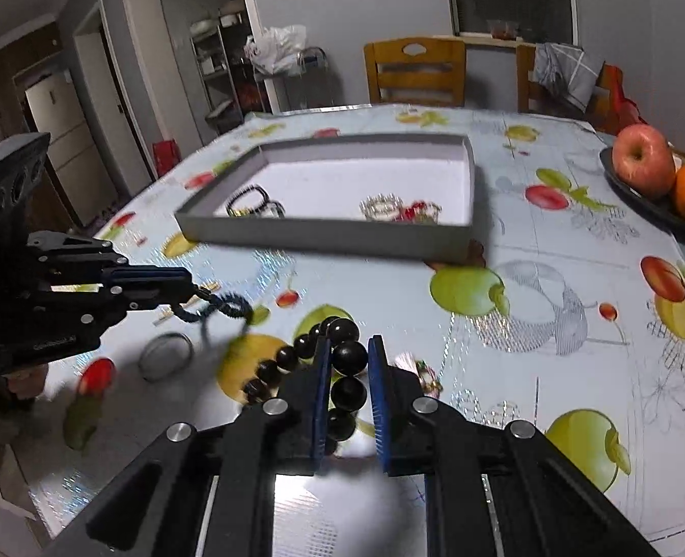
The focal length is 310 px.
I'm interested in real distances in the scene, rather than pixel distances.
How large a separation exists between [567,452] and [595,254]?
17.8 centimetres

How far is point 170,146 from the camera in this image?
76.49 inches

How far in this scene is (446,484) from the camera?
0.174 feet

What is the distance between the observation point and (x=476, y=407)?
0.15 m

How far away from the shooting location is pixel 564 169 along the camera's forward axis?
31.4cm

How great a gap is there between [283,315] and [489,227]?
0.19 meters

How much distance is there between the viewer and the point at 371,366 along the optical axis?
0.10 m

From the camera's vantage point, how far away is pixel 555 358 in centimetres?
15.5

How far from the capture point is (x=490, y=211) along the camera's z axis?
0.27 metres

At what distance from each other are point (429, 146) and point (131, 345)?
38.2 cm

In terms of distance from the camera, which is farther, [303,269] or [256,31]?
[256,31]

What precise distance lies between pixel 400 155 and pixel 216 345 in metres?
0.30

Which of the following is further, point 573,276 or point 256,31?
point 256,31

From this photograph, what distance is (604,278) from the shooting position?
186 millimetres

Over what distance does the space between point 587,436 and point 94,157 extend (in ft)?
12.70

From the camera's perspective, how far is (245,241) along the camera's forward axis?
0.29 metres

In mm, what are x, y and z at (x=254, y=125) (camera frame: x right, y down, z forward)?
(-208, -357, 653)

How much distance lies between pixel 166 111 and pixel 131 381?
2.51m

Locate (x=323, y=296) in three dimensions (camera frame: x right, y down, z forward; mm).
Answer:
(-14, 13, 228)

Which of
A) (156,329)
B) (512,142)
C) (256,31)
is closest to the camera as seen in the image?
(156,329)

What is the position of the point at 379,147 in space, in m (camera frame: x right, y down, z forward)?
(0.047, -0.166, 0.370)

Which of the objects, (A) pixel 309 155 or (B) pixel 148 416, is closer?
(B) pixel 148 416

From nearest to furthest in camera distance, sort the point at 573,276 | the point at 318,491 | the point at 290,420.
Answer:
the point at 290,420 < the point at 318,491 < the point at 573,276
